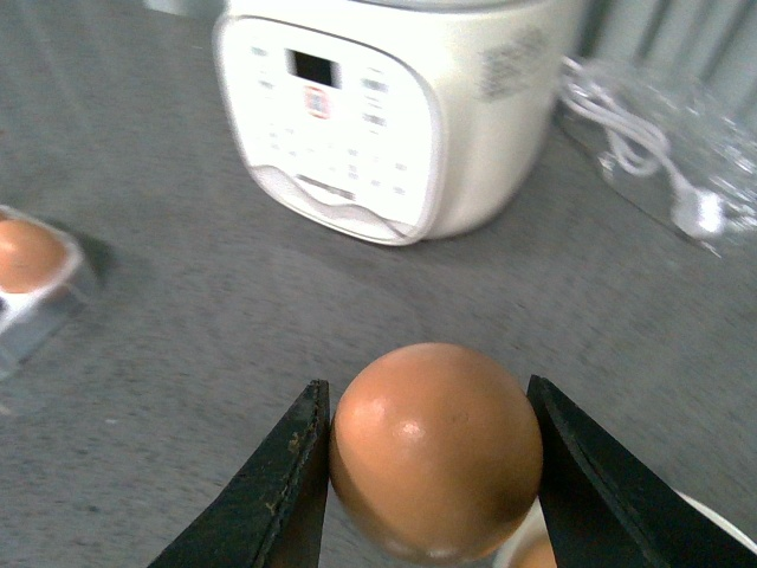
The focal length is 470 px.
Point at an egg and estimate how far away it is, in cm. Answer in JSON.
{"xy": [434, 449], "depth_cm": 7.7}
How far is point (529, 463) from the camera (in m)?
0.082
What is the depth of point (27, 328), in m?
0.283
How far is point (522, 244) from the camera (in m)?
0.346
